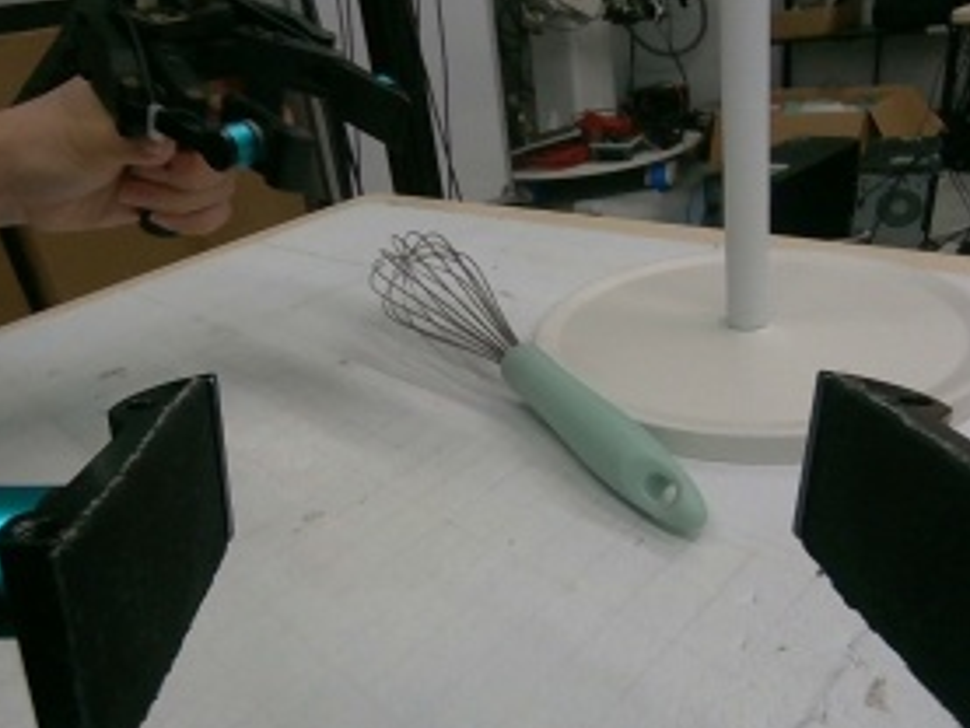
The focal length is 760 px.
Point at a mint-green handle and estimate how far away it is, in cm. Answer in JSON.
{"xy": [618, 449], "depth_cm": 27.8}
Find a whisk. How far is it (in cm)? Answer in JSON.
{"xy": [432, 288], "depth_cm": 51.6}
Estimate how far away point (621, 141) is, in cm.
313.7
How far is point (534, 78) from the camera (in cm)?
322.1
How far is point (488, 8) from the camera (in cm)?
260.8
